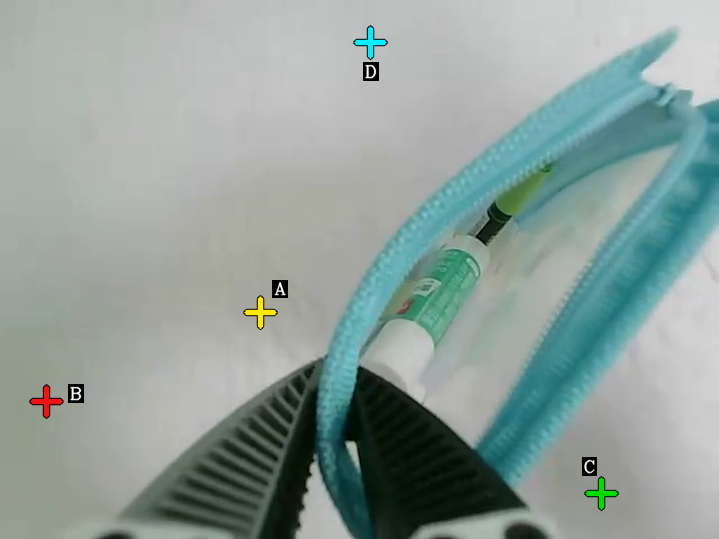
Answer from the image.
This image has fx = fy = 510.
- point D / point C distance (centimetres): 32.4
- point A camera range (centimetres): 33.2
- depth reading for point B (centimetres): 33.8
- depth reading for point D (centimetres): 36.1
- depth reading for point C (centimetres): 28.5
